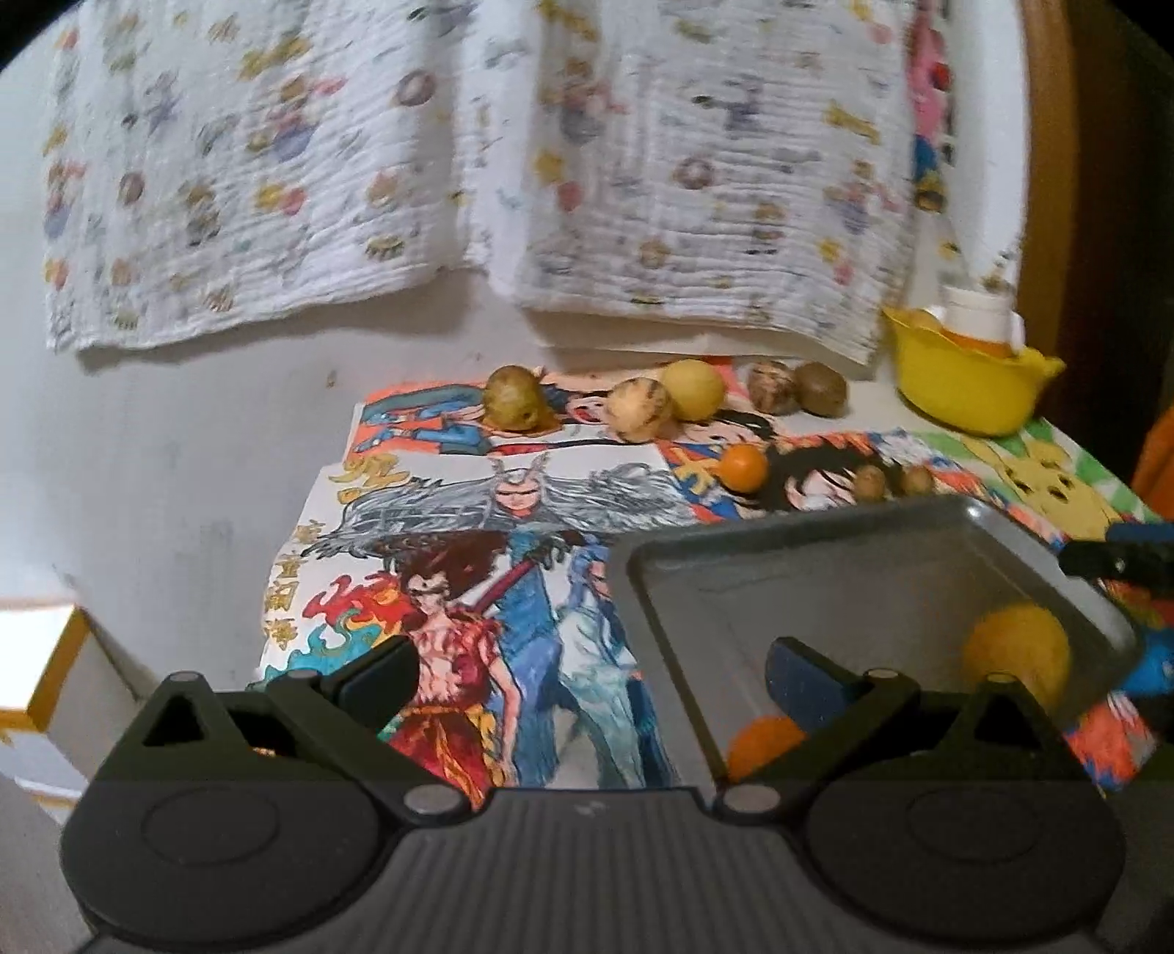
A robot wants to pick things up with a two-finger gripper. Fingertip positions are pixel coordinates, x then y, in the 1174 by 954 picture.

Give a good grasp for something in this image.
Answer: [[706, 476], [773, 485]]

